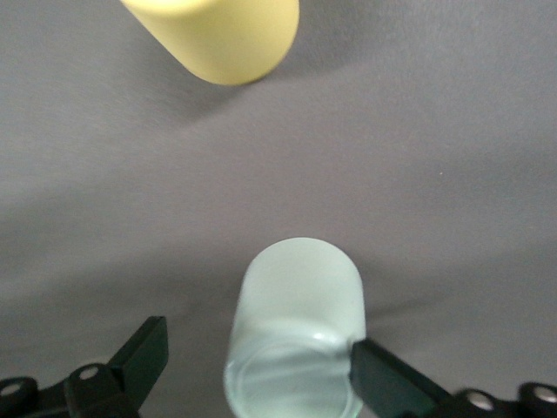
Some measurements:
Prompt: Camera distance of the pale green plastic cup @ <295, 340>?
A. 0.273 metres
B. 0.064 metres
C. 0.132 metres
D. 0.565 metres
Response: C

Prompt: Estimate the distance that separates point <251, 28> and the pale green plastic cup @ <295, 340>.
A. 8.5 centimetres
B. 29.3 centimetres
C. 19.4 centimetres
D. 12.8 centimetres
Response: D

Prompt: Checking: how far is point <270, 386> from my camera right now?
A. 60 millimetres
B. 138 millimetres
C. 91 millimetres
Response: B

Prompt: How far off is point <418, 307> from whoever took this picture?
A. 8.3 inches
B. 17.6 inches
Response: A

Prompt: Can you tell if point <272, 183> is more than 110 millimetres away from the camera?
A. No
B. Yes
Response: B

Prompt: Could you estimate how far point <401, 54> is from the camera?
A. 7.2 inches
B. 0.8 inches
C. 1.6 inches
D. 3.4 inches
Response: A

